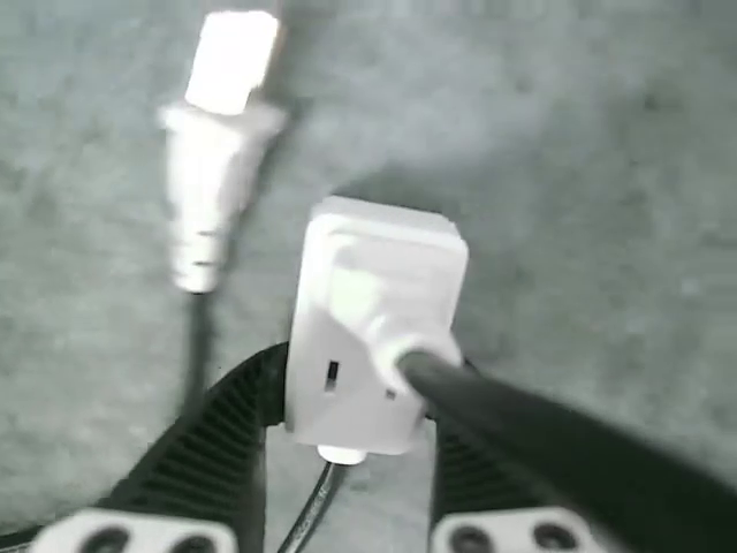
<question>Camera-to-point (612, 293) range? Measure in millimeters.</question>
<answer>approx. 128 mm</answer>
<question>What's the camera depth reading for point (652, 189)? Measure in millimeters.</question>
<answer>approx. 121 mm</answer>
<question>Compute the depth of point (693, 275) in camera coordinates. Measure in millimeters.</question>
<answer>approx. 126 mm</answer>
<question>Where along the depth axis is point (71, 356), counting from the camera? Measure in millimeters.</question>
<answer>approx. 137 mm</answer>
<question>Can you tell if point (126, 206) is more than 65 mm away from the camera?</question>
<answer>yep</answer>
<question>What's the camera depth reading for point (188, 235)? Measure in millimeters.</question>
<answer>approx. 126 mm</answer>
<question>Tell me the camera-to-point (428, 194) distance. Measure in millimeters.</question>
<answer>approx. 122 mm</answer>
